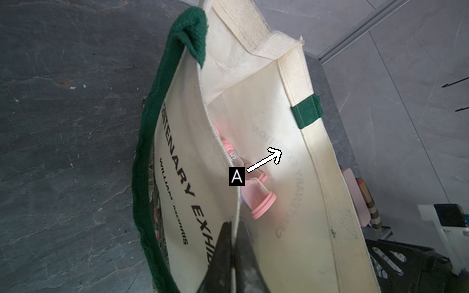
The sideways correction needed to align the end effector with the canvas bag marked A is seven centimetres to the right.
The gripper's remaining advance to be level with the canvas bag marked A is sixteen centimetres.
